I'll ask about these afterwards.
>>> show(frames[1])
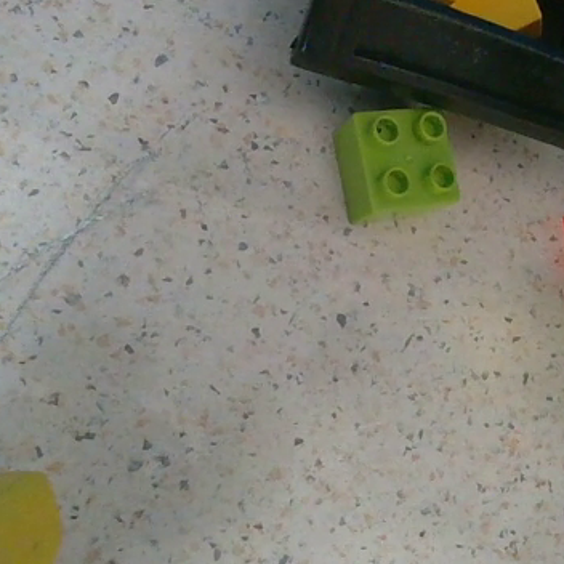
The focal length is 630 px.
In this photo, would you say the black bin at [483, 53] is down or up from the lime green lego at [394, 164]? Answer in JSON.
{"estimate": "up"}
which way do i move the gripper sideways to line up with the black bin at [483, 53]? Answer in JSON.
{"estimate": "right"}
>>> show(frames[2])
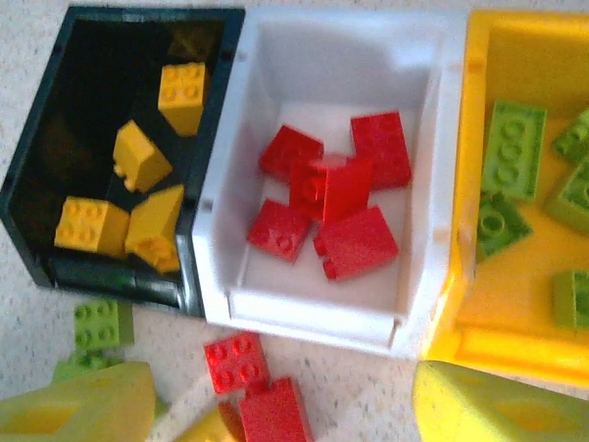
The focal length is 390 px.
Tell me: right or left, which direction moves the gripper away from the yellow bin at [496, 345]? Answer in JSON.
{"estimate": "left"}
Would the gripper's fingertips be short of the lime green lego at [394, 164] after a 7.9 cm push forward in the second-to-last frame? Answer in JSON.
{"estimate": true}
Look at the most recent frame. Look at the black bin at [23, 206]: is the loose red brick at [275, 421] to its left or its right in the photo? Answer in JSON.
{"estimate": "right"}
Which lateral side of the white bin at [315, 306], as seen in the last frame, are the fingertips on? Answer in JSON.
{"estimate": "left"}
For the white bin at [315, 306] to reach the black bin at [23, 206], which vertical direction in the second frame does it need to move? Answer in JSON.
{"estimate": "up"}
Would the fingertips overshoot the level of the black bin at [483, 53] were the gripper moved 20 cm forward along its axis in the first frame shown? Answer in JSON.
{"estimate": true}
